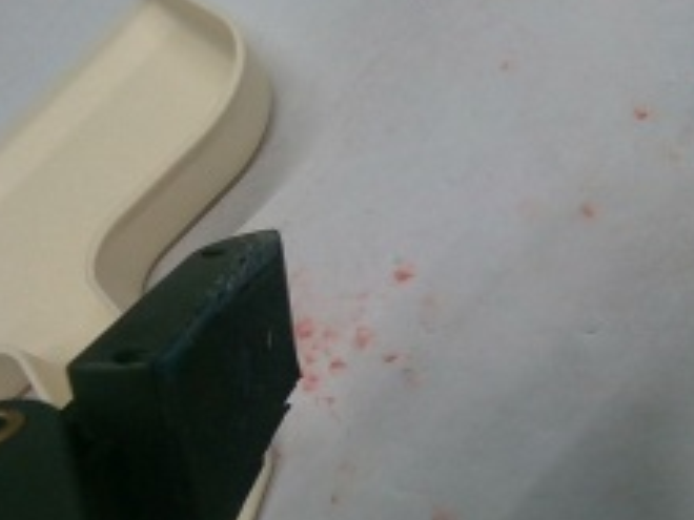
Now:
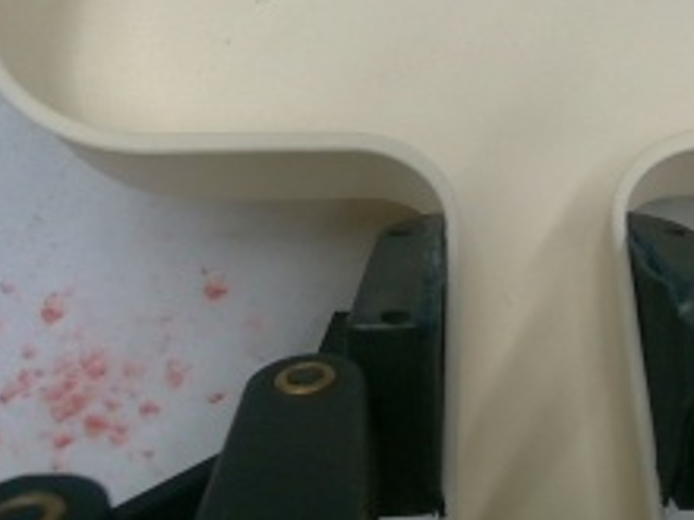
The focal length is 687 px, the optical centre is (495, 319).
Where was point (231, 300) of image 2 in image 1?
[415, 282]
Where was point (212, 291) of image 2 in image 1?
[401, 275]
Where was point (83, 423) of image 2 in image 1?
hidden
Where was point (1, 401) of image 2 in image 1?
hidden
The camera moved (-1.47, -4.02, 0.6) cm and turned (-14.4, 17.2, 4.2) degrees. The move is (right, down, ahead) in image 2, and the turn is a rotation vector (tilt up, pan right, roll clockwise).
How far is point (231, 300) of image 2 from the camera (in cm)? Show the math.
In image 1: (415, 282)
Lens distortion: small
With the camera's turn undone = (415, 282) rotated by (14.4, -17.2, -4.2) degrees = (171, 105)
Disparity in y = 105 - 300 = -195 px
Pixels from centre = 105 - 319 = -214 px
Depth = (focal length × move down - pixels from centre × move ahead) / disparity = (687 × (-4.02) - (-214) × 0.6) / (-195) = (-2761.74 - (-128.4)) / (-195) = -2633.34 / (-195) = 13.5 cm
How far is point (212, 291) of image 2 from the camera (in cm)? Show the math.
In image 1: (401, 275)
Lens distortion: small
With the camera's turn undone = (401, 275) rotated by (14.4, -17.2, -4.2) degrees = (152, 97)
Disparity in y = 97 - 291 = -194 px
Pixels from centre = 97 - 319 = -222 px
Depth = (focal length × move down - pixels from centre × move ahead) / disparity = (687 × (-4.02) - (-222) × 0.6) / (-194) = (-2761.74 - (-133.2)) / (-194) = -2628.54 / (-194) = 13.5 cm
